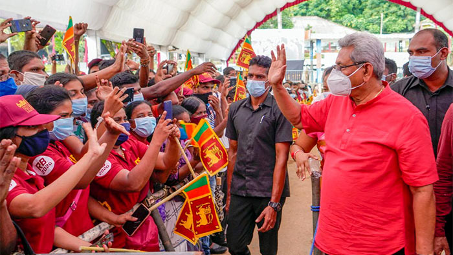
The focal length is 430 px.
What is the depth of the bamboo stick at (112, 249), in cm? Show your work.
Edges: (79, 249), (144, 251)
Actual size: about 33.4 cm
Apparent size = sqrt((144 - 79)^2 + (251 - 249)^2) = 65 px
Depth = focal length * actual size / apparent size = 430 * 33.4 / 65 = 221.0 cm
